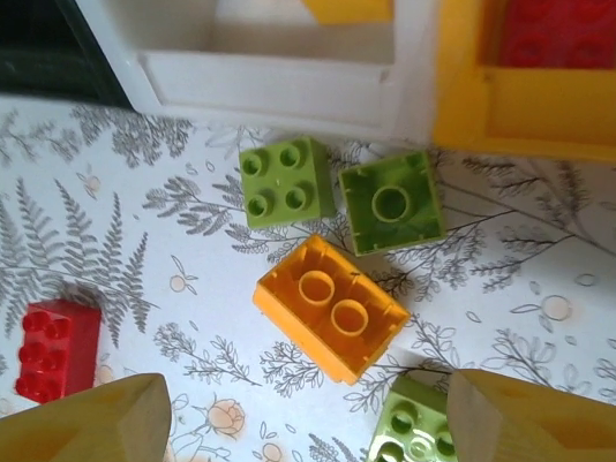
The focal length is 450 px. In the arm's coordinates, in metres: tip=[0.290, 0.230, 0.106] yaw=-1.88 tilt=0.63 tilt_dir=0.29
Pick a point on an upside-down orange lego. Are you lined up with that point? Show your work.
Upside-down orange lego: at (331, 308)
Going straight down, the gripper lands at: (380, 335)
Offset right in the picture ~ -0.018 m
Offset up in the picture ~ 0.009 m
Picture right, in the arm's axes = (cos(yaw), sin(yaw)) = (cos(-1.88), sin(-1.88)) = (-0.304, -0.953)
Picture up, in the arm's axes = (-sin(yaw), cos(yaw)) = (0.953, -0.304)
Move = offset right * picture right + offset up * picture up = -0.018 * (-0.304, -0.953) + 0.009 * (0.953, -0.304) = (0.014, 0.014) m
New position = tip + move = (0.290, 0.230) + (0.014, 0.014) = (0.304, 0.244) m
Distance to move = sqrt(0.014**2 + 0.014**2) = 0.01980 m
Lined up (within 0.02 m)? 0.01980 < 0.02, so yes
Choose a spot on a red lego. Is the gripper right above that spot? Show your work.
Red lego: at (58, 348)
Going straight down, the gripper lands at: (380, 335)
Offset right in the picture ~ -0.160 m
Offset up in the picture ~ -0.015 m
Picture right, in the arm's axes = (cos(yaw), sin(yaw)) = (cos(-1.88), sin(-1.88)) = (-0.304, -0.953)
Picture up, in the arm's axes = (-sin(yaw), cos(yaw)) = (0.953, -0.304)
Move = offset right * picture right + offset up * picture up = -0.160 * (-0.304, -0.953) + (-0.015) * (0.953, -0.304) = (0.034, 0.157) m
New position = tip + move = (0.290, 0.230) + (0.034, 0.157) = (0.324, 0.387) m
Distance to move = sqrt(0.034**2 + 0.157**2) = 0.161 m
Lined up (within 0.02 m)? 0.161 >= 0.02, so no
